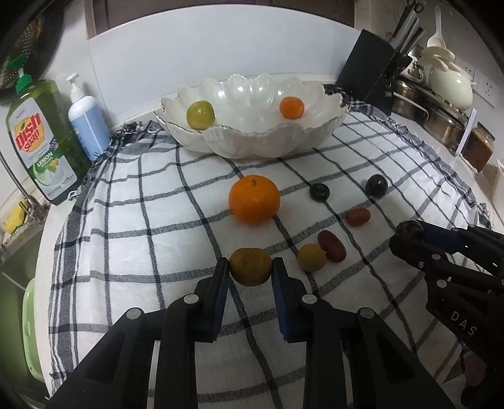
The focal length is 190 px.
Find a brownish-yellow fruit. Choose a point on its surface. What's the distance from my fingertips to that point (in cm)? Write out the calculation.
Where the fingertips would meet: at (249, 264), depth ≈ 13.1 cm
Brownish-yellow fruit: at (250, 266), depth ≈ 11.0 cm
Ahead = object depth - fingertip depth = 11.0 - 13.1 = -2.1 cm
Right of the fingertips ≈ 0.1 cm
Down from the fingertips ≈ -0.4 cm
Straight-line distance = sqrt(ahead^2 + right^2 + down^2) = sqrt((-2.1)^2 + 0.1^2 + (-0.4)^2) = 2.1 cm
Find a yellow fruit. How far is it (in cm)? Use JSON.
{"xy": [311, 257], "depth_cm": 14.1}
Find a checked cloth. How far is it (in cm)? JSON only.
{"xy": [142, 220], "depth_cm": 19.0}
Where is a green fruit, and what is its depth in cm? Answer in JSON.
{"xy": [200, 114], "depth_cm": 26.5}
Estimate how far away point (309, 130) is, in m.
0.179
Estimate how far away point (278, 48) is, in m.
0.328
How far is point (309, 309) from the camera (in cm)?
6.8
